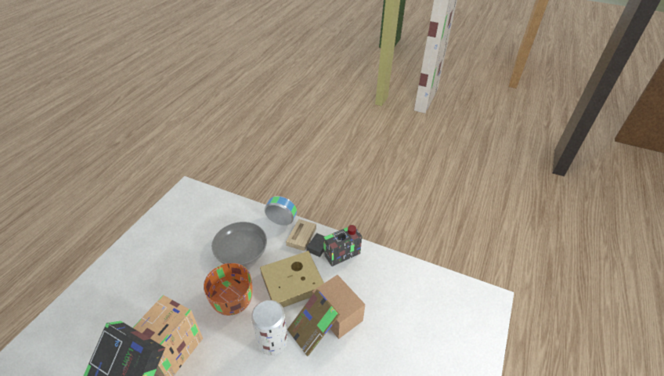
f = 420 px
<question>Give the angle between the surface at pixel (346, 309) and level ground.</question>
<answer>0 deg.</answer>
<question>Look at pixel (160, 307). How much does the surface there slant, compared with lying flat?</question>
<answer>0 deg.</answer>
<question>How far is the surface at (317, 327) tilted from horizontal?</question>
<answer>44 deg.</answer>
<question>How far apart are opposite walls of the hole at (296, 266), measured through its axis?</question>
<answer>1 inch.</answer>
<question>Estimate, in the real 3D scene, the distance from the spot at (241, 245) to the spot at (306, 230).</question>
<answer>7 inches.</answer>
